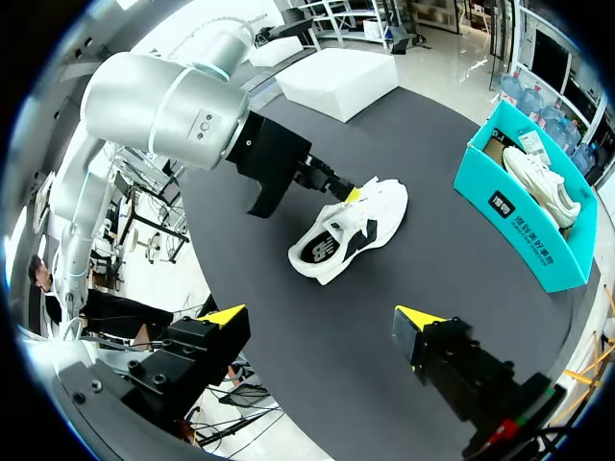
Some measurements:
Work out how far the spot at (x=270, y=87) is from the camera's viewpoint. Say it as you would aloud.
eighty-eight centimetres
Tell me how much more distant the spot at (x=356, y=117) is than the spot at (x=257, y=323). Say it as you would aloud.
twelve centimetres
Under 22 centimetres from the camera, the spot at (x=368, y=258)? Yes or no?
no
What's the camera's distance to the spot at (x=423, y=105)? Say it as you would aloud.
fifty-two centimetres
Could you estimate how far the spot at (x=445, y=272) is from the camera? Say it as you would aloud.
thirty-six centimetres
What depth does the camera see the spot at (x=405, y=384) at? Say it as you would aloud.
thirty-one centimetres
